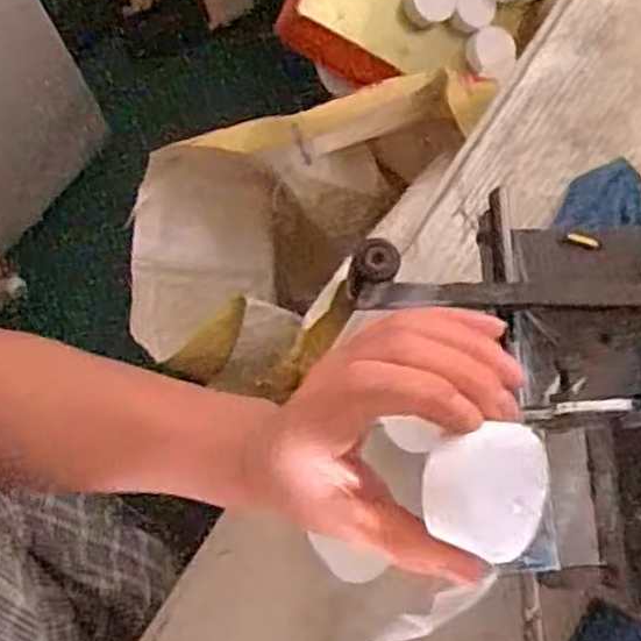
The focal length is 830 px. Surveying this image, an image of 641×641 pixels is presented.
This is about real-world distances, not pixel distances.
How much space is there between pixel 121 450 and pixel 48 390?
0.046m

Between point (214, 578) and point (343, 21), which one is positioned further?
point (343, 21)

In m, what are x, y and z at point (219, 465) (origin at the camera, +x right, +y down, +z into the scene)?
(-0.047, 0.068, 0.389)

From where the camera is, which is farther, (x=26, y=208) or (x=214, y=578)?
(x=26, y=208)

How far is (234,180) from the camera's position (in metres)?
0.635

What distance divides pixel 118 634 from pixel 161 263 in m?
0.264

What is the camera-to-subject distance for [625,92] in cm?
53.3

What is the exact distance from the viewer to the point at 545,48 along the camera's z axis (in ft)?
1.734

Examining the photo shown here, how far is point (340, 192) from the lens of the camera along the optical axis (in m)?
0.598

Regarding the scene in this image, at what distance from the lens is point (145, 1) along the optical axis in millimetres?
1283

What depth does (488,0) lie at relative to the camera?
872 millimetres

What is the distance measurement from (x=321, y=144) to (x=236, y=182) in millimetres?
118

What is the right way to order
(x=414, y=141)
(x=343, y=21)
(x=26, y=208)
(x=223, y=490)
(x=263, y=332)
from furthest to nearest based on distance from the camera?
(x=26, y=208) → (x=343, y=21) → (x=414, y=141) → (x=263, y=332) → (x=223, y=490)

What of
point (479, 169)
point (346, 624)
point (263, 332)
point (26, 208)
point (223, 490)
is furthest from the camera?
point (26, 208)

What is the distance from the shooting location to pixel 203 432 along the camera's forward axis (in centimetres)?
38.8

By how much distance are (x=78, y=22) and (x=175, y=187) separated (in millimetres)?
848

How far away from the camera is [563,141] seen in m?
0.525

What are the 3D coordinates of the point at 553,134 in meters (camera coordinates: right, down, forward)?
(0.145, -0.117, 0.525)

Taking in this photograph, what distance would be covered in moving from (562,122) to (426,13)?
0.374 metres

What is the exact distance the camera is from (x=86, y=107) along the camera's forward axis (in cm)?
98.3

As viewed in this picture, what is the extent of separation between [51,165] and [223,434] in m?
0.737

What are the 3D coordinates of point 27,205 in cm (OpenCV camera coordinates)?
(-37.5, -14.7, 103.9)

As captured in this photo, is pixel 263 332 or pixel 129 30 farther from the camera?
pixel 129 30
